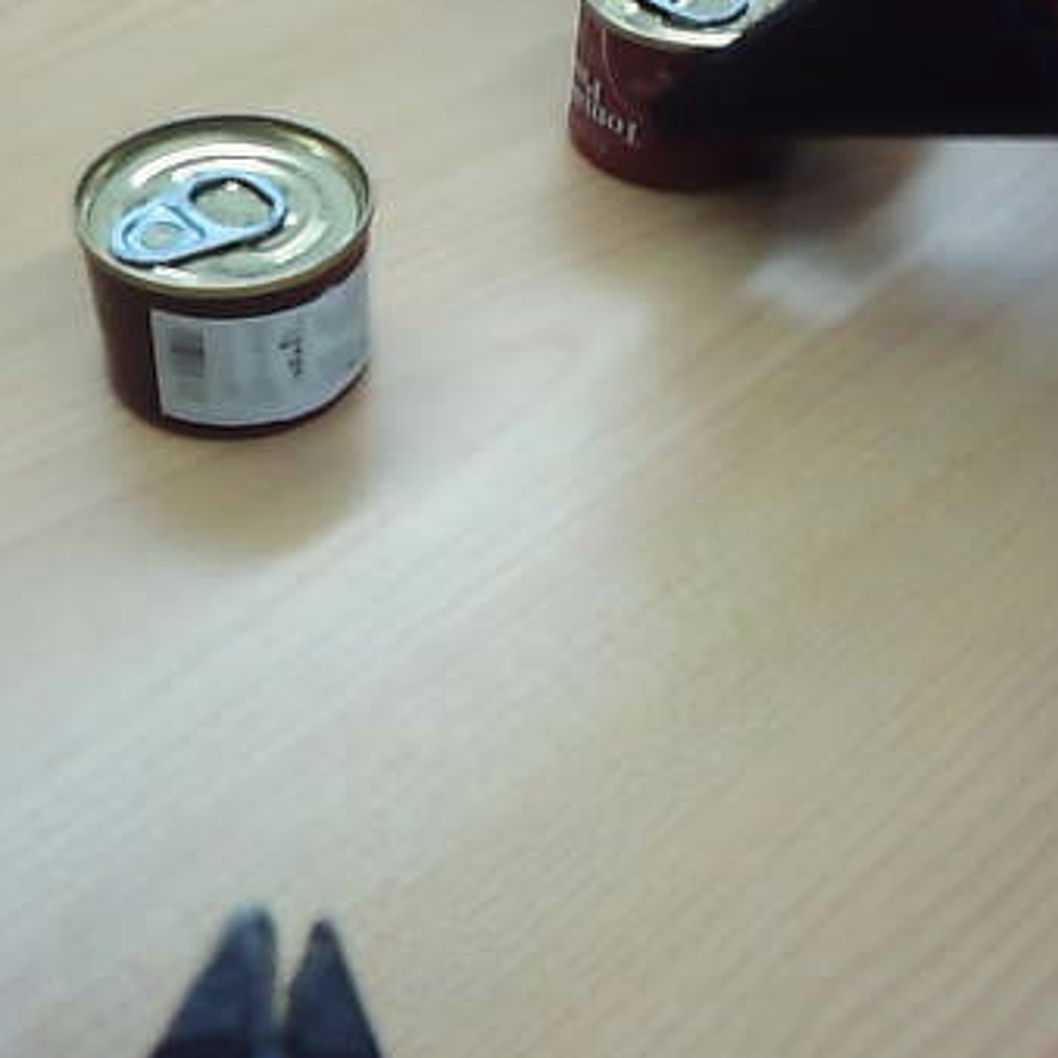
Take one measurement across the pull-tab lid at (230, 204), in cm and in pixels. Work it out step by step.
Actual span ≈ 5.3 cm
Edges: (78, 212), (368, 198)
Span in pixels = sqrt((368 - 78)^2 + (212 - 198)^2) = 290 px
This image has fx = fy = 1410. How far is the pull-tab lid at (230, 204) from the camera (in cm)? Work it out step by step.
Distance = focal length * actual span / span in pixels = 1410 * 5.3 / 290 = 25.8 cm
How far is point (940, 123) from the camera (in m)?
0.280
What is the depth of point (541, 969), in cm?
19.8
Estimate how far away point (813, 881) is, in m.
0.208
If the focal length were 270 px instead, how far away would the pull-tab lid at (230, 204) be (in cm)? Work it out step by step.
Distance = focal length * actual span / span in pixels = 270 * 5.3 / 290 = 4.9 cm
